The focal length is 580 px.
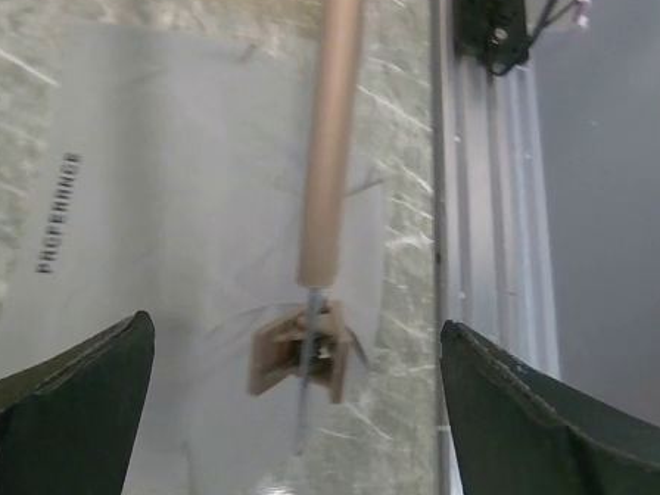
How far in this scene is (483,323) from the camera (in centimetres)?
40.9

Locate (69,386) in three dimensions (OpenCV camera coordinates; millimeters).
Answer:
(-46, 25, 100)

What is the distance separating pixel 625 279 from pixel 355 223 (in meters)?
0.23

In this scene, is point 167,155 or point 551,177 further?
point 551,177

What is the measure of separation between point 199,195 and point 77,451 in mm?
284

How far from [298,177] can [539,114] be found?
228 millimetres

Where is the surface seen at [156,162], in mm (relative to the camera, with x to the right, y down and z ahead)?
(-112, -55, 374)

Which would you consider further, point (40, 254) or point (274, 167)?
point (274, 167)

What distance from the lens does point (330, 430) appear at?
351 mm

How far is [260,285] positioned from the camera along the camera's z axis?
0.37 meters

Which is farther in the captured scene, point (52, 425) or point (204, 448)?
point (204, 448)

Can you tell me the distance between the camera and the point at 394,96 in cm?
45.3

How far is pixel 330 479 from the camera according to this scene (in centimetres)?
34.1

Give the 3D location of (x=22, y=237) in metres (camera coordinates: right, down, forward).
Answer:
(-0.180, -0.006, 0.334)

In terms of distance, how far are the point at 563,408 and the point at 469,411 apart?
3.5 centimetres

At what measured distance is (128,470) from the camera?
1.014 feet

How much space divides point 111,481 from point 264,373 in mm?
56

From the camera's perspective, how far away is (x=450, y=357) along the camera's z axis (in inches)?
5.53

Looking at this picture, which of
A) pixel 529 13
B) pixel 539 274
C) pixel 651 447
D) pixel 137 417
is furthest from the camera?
pixel 529 13

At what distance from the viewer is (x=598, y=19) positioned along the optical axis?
558mm

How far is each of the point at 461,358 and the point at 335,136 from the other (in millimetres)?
66

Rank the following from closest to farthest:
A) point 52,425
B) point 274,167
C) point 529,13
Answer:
point 52,425
point 274,167
point 529,13

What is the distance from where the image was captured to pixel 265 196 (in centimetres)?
38.9
